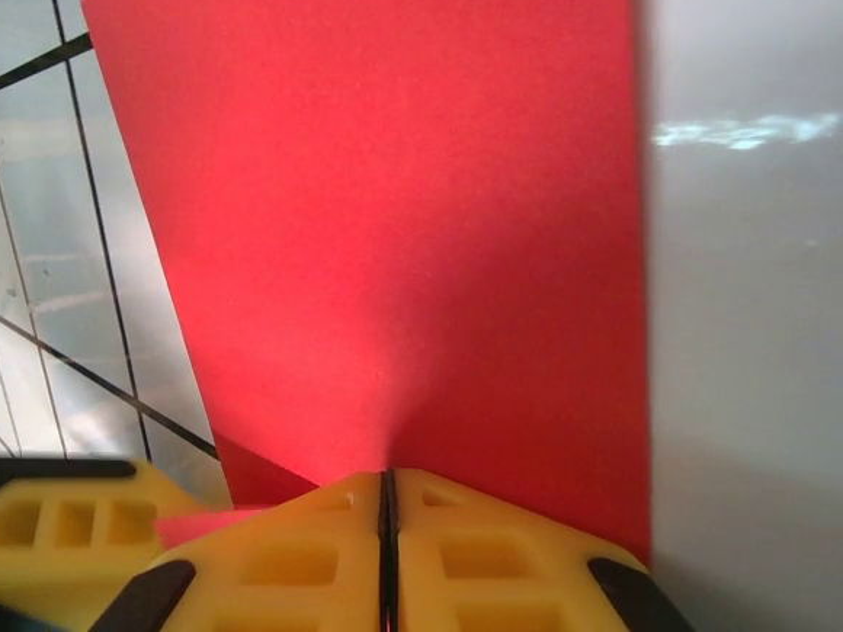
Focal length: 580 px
Prompt: So how far away from us is the red paper located at column 380, row 130 in this picture? [cm] Leave out the unit.
Response: 8

Prompt: Is the red paper located at column 380, row 130 higher or lower than the gripper's aim point in the wrist camera, and by what distance? [cm] Leave out the unit. Positive means up.
Response: +6

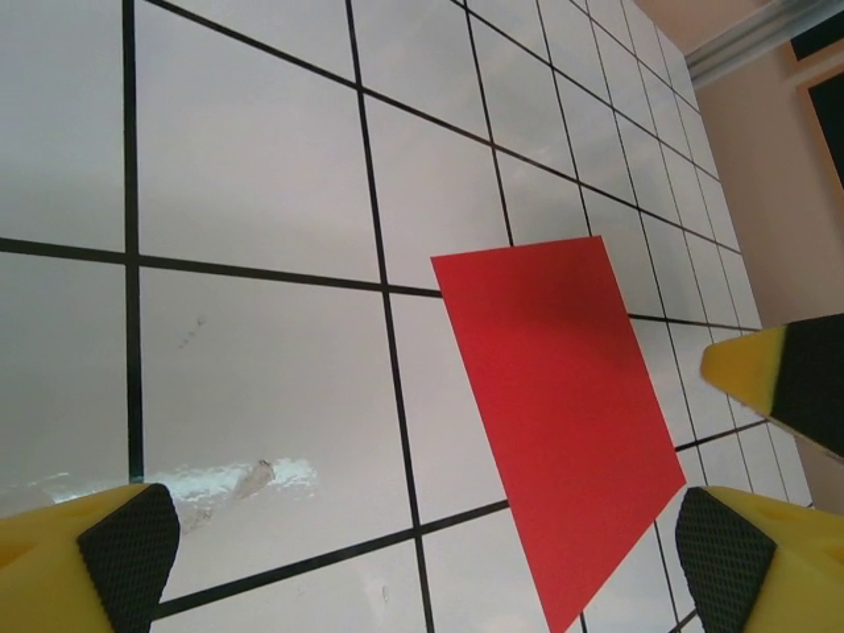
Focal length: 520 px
Prompt: So how far away from us is the red paper located at column 590, row 471 in this picture? [cm] Leave out the unit.
Response: 30

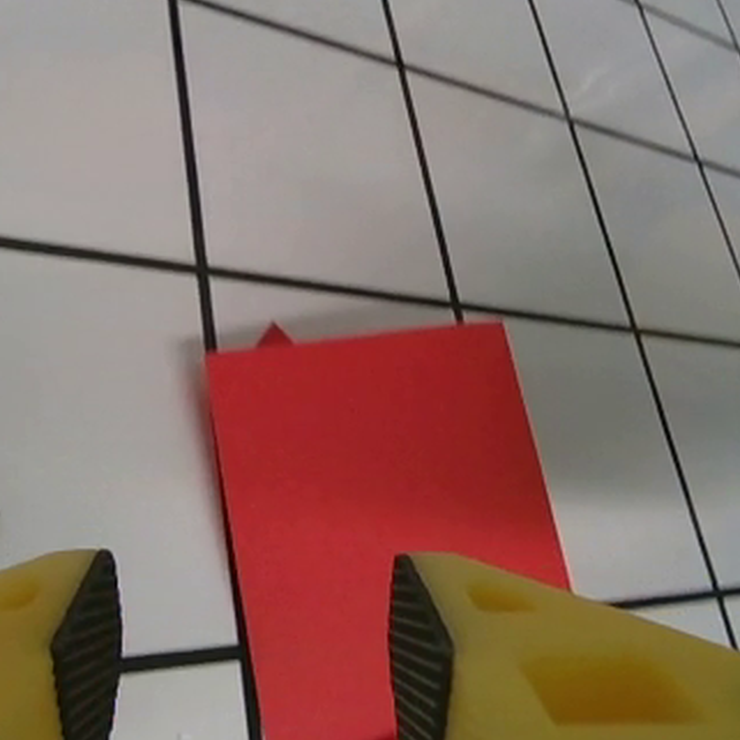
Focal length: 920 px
Prompt: So how far away from us is the red paper located at column 367, row 450 in this picture? [cm] Leave out the unit.
Response: 26

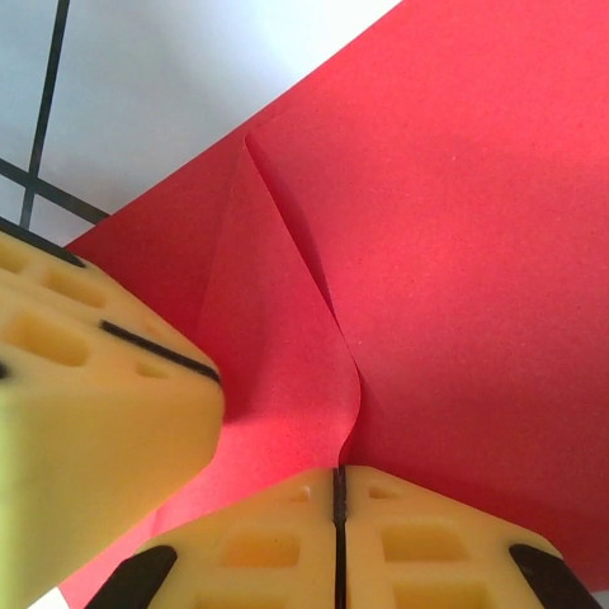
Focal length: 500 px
Prompt: So how far away from us is the red paper located at column 501, row 178 in this picture? [cm] Leave out the unit.
Response: 8

